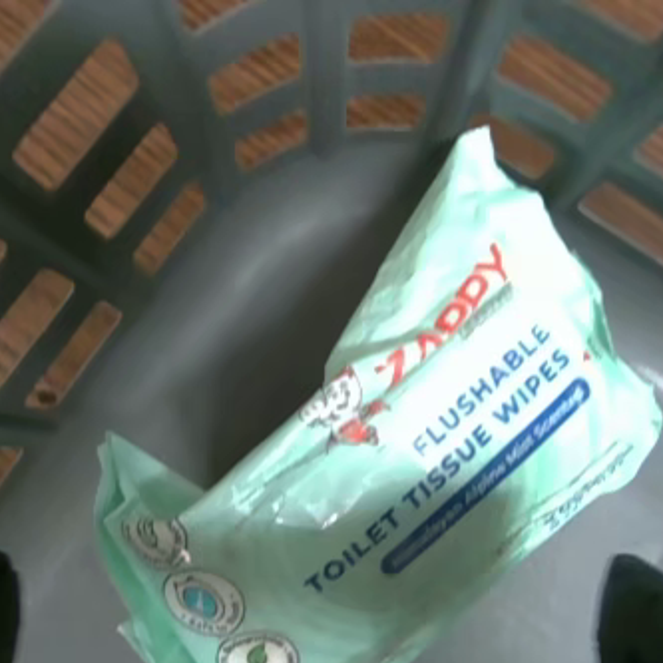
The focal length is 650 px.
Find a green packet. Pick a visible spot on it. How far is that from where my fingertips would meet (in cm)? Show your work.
Where the fingertips would meet: at (294, 589), depth: about 9.5 cm
Green packet: at (295, 574), depth: about 10.9 cm
Forward = object depth - fingertip depth = 10.9 - 9.5 = 1.4 cm
Right of the fingertips: about 0.0 cm
Down from the fingertips: about 0.2 cm
Straight-line distance = sqrt(forward^2 + right^2 + down^2) = sqrt(1.4^2 + 0.0^2 + 0.2^2) = 1.4 cm
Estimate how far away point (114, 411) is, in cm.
15.4
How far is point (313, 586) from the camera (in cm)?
11.0
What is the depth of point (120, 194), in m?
0.12
